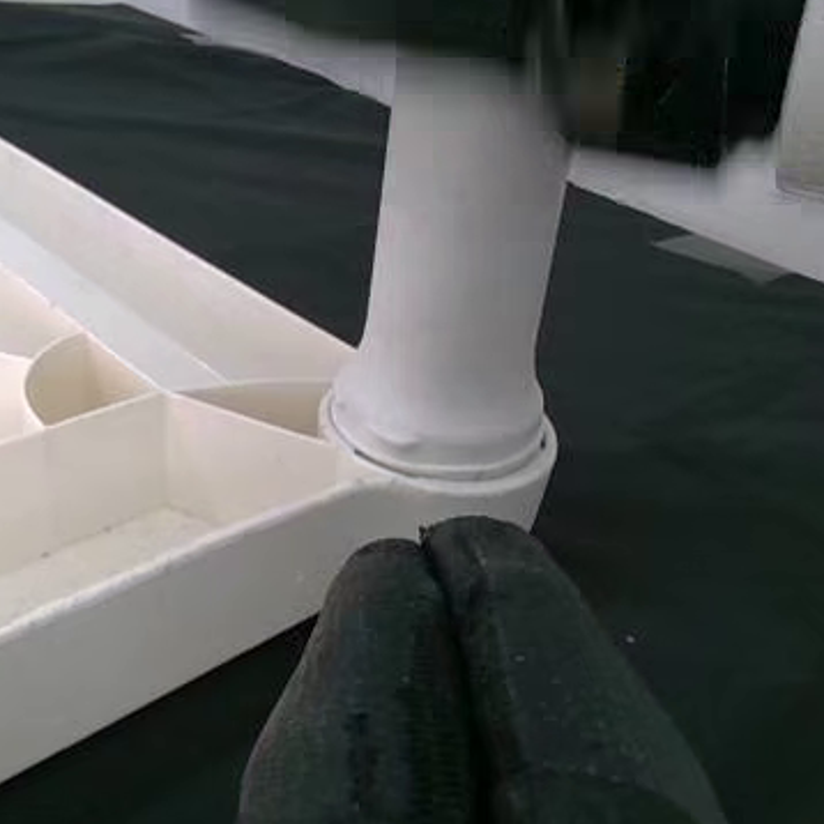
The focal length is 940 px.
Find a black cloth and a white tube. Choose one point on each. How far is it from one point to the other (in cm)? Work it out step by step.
Black cloth: at (822, 507), depth ≈ 28.8 cm
White tube: at (438, 399), depth ≈ 21.5 cm
Gap across the image ≈ 12.8 cm
Depth gap = 28.8 − 21.5 = 7.3 cm
Straight-line distance = √(gap across the image² + depth gap²) = √(12.8² + 7.3²) = 14.7 cm
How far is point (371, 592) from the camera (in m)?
0.080
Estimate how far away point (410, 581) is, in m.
0.082
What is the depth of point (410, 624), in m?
0.075
